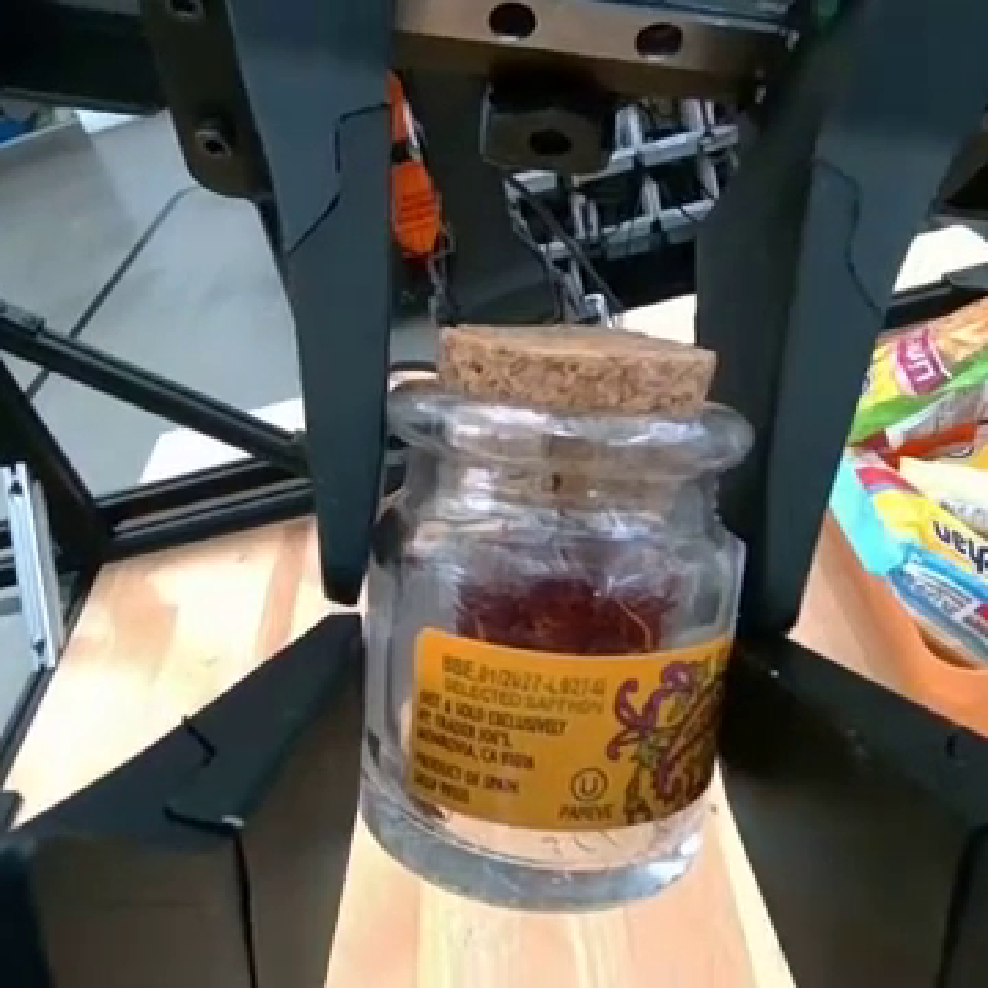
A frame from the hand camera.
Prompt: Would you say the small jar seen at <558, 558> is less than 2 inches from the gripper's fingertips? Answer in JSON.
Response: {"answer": true}

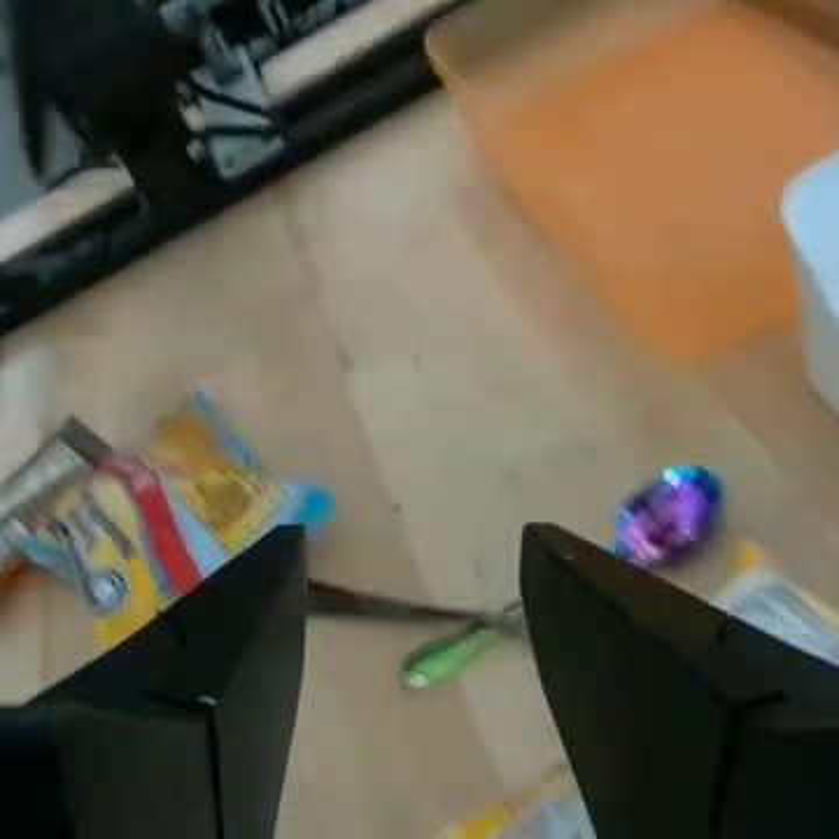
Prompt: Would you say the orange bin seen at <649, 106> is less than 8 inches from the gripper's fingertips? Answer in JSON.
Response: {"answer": false}

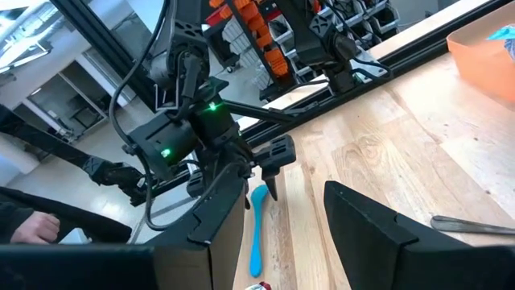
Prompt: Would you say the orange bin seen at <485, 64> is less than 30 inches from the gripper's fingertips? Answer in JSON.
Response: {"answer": true}

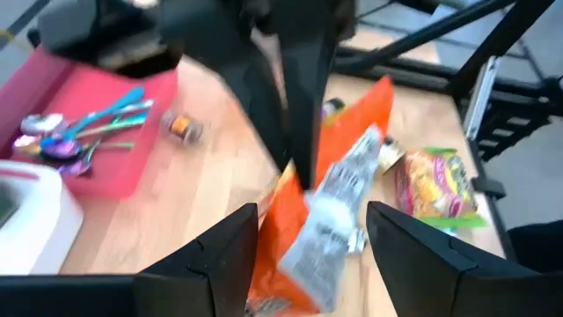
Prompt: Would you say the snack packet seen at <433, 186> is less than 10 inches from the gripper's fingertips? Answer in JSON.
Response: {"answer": false}

